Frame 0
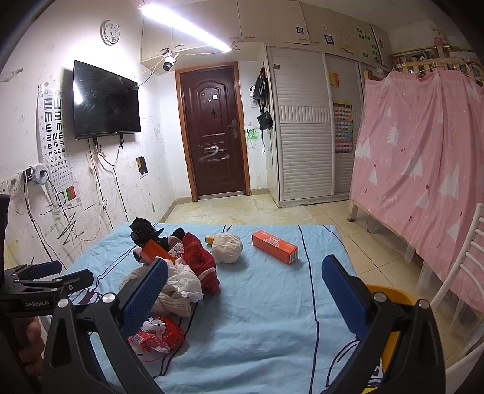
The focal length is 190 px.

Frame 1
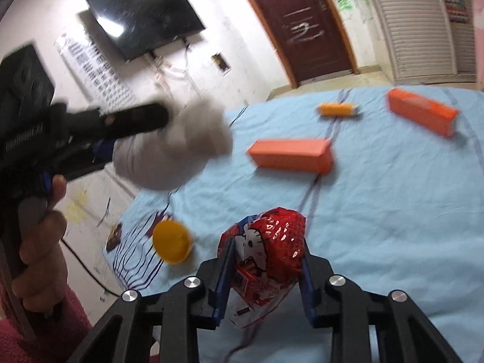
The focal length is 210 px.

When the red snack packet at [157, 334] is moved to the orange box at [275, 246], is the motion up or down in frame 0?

up

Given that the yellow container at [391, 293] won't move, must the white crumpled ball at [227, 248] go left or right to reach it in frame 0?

right

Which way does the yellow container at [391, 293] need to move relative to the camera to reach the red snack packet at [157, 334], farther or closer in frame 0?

closer

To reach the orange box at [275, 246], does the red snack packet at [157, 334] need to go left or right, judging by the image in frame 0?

right

